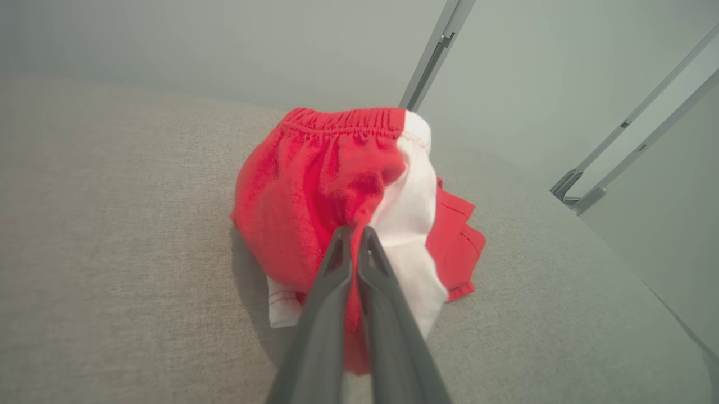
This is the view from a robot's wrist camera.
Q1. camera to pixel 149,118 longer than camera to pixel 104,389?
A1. yes

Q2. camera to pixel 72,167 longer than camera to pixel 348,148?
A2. yes

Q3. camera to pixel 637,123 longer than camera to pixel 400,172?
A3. yes

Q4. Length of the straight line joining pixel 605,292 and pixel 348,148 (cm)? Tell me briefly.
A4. Estimated: 37.2 centimeters.

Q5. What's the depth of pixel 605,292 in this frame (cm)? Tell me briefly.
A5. 30.8 centimeters or so.

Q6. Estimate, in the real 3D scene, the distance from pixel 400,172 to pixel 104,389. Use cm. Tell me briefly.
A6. Roughly 14.7 centimeters.

